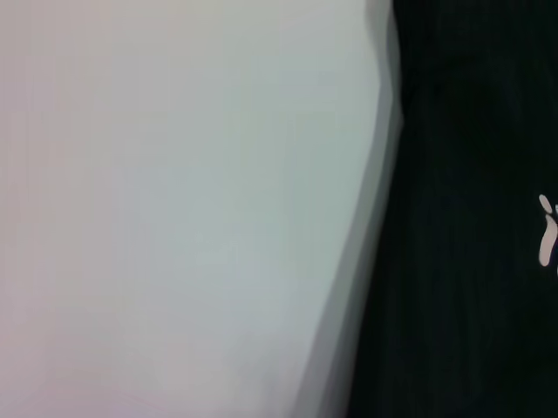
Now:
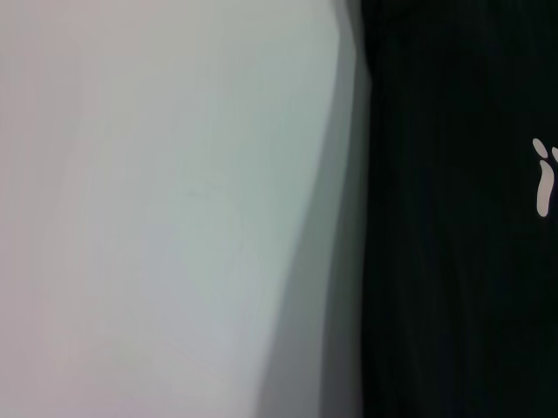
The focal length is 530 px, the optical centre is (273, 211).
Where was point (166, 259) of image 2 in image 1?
[221, 258]
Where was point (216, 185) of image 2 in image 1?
[267, 199]
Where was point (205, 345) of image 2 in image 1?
[247, 338]
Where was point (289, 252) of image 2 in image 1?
[323, 267]
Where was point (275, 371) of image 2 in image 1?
[303, 371]
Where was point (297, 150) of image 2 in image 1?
[336, 177]
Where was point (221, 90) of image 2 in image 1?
[278, 117]
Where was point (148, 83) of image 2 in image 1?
[220, 104]
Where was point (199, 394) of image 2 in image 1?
[239, 380]
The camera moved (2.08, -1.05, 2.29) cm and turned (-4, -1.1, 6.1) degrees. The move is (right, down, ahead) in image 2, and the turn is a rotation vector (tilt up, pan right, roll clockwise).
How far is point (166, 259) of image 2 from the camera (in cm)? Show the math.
Same point in image 1: (221, 258)
Lens distortion: small
Without the rotation = (221, 258) rotated by (4, 1.1, -6.1) degrees = (235, 226)
Shift in x = 235 - 166 = 69 px
Pixels from centre = 235 - 273 = -38 px
Depth = (focal length * move right - pixels from centre * move ahead) / shift = (530 * 2.08 - (-38) * 2.29) / 69 = (1102.4 - (-87.02)) / 69 = 1189.42 / 69 = 17.2 cm
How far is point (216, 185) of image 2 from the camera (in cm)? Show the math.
Same point in image 1: (267, 199)
Lens distortion: small
Without the rotation = (267, 199) rotated by (4, 1.1, -6.1) degrees = (274, 162)
Shift in x = 274 - 216 = 58 px
Pixels from centre = 274 - 273 = 1 px
Depth = (focal length * move right - pixels from centre * move ahead) / shift = (530 * 2.08 - 1 * 2.29) / 58 = (1102.4 - 2.29) / 58 = 1100.11 / 58 = 19.0 cm
